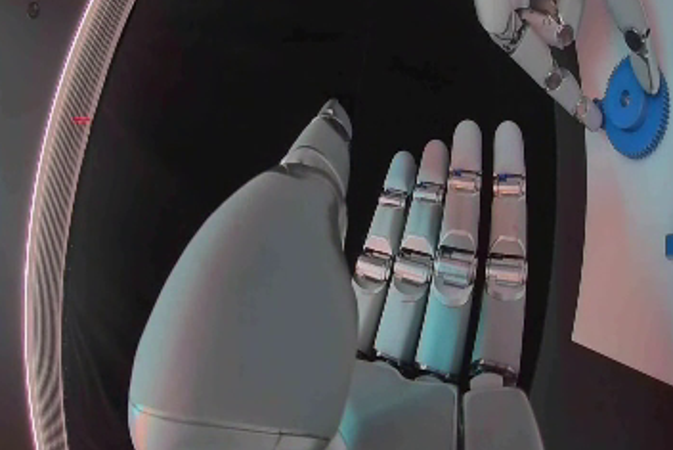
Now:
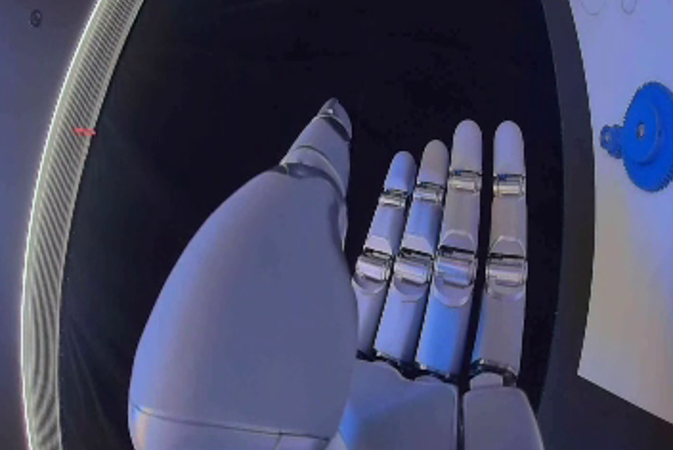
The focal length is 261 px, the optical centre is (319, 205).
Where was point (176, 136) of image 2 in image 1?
[176, 123]
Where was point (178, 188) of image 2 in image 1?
[178, 174]
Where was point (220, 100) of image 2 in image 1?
[219, 86]
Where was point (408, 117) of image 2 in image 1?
[404, 103]
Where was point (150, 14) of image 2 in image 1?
[147, 1]
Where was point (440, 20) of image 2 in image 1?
[438, 7]
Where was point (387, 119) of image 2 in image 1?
[384, 105]
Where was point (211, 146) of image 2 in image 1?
[210, 131]
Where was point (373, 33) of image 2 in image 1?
[371, 20]
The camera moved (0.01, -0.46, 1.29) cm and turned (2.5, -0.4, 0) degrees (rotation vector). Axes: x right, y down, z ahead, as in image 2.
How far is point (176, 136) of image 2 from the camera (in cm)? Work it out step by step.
In image 1: (176, 123)
Lens distortion: too large to triangulate
Depth by eye ≈ 77.4 cm
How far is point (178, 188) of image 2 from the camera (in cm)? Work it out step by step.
In image 1: (178, 174)
Lens distortion: too large to triangulate
Depth by eye ≈ 73.4 cm
